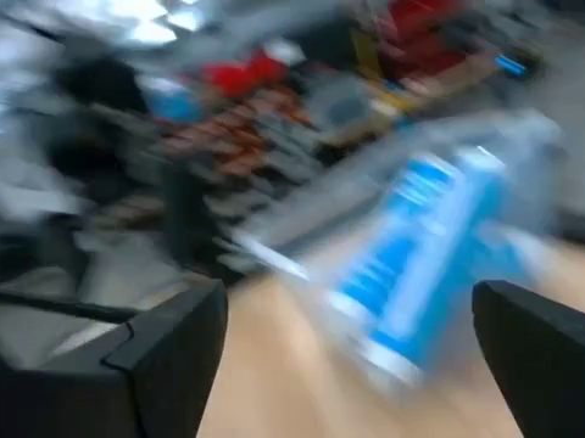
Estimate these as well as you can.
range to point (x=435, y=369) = 31.7 cm.
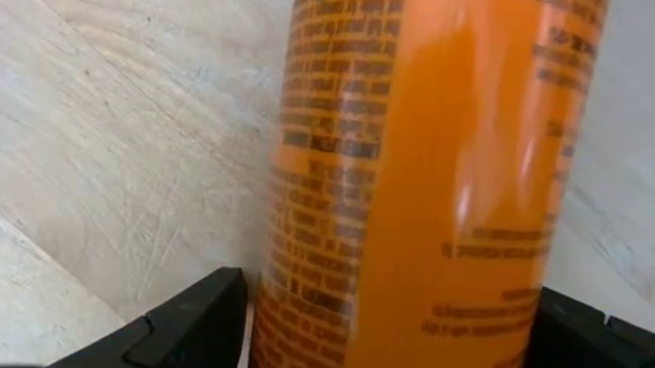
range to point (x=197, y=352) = 7.0 cm.
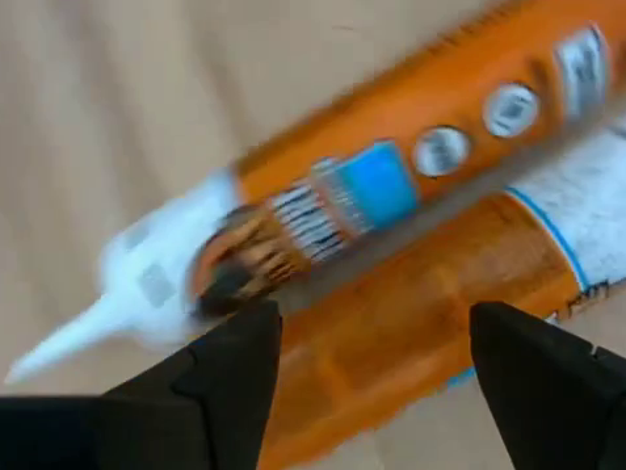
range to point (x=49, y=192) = 20.2 cm.
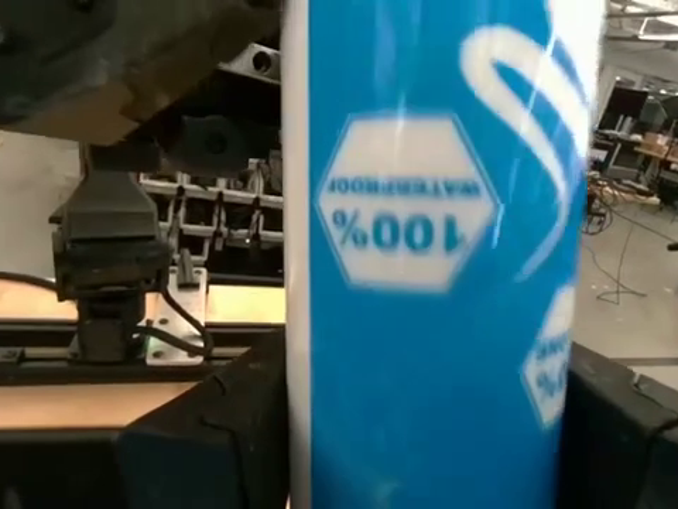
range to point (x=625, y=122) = 447.7 cm.
